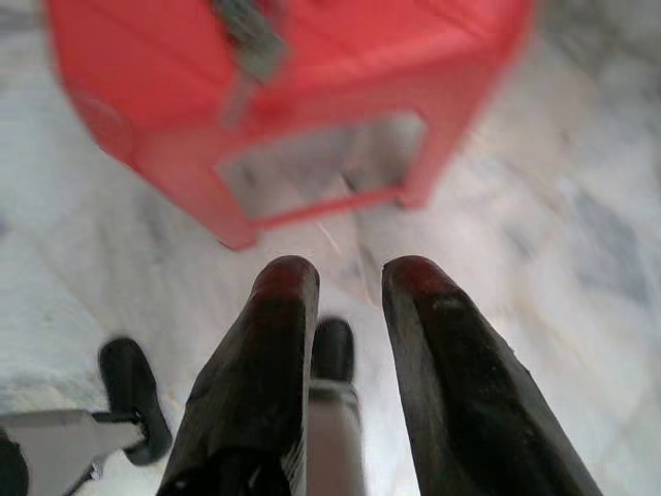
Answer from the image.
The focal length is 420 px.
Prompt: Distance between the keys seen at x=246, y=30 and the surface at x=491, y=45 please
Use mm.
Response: Roughly 127 mm.

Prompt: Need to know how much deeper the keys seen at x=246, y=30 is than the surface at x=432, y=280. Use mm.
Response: Around 125 mm deeper.

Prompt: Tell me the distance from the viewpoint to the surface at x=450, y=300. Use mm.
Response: Close to 73 mm.

